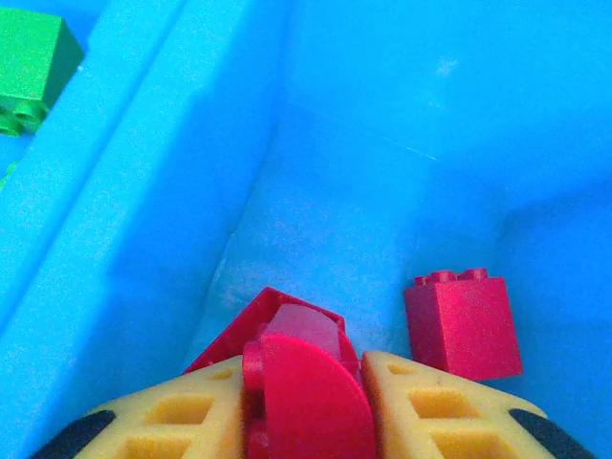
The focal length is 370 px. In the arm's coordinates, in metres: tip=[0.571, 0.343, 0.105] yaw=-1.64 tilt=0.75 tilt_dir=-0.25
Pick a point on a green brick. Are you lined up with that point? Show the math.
Green brick: at (33, 62)
Going straight down, the gripper lands at: (311, 371)
Error right in the image ≈ -0.100 m
Error up in the image ≈ 0.111 m
Image right, in the arm's axes = (cos(yaw), sin(yaw)) = (cos(-1.64), sin(-1.64)) = (-0.069, -0.998)
Image up, in the arm's axes = (-sin(yaw), cos(yaw)) = (0.998, -0.069)
Move = error right × image right + error up × image up = -0.100 × (-0.069, -0.998) + 0.111 × (0.998, -0.069) = (0.118, 0.092) m
New position = tip + move = (0.571, 0.343) + (0.118, 0.092) = (0.689, 0.435) m
Distance to move = √(0.118² + 0.092²) = 0.150 m
Lined up (within 0.02 m)? 0.150 ≥ 0.02, so no
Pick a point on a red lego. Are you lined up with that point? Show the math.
Red lego: at (306, 397)
Going straight down, the gripper lands at: (311, 371)
Error right in the image ≈ -0.005 m
Error up in the image ≈ -0.002 m
Image right, in the arm's axes = (cos(yaw), sin(yaw)) = (cos(-1.64), sin(-1.64)) = (-0.069, -0.998)
Image up, in the arm's axes = (-sin(yaw), cos(yaw)) = (0.998, -0.069)
Move = error right × image right + error up × image up = -0.005 × (-0.069, -0.998) + (-0.002) × (0.998, -0.069) = (-0.002, 0.005) m
New position = tip + move = (0.571, 0.343) + (-0.002, 0.005) = (0.569, 0.348) m
Distance to move = √((-0.002)² + 0.005²) = 0.005 m
Lined up (within 0.02 m)? 0.005 < 0.02, so yes
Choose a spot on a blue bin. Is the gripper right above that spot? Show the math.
Blue bin: at (143, 191)
Going straight down, the gripper lands at: (311, 371)
Error right in the image ≈ -0.033 m
Error up in the image ≈ 0.031 m
Image right, in the arm's axes = (cos(yaw), sin(yaw)) = (cos(-1.64), sin(-1.64)) = (-0.069, -0.998)
Image up, in the arm's axes = (-sin(yaw), cos(yaw)) = (0.998, -0.069)
Move = error right × image right + error up × image up = -0.033 × (-0.069, -0.998) + 0.031 × (0.998, -0.069) = (0.033, 0.031) m
New position = tip + move = (0.571, 0.343) + (0.033, 0.031) = (0.604, 0.374) m
Distance to move = √(0.033² + 0.031²) = 0.045 m
Lined up (within 0.02 m)? 0.045 ≥ 0.02, so no
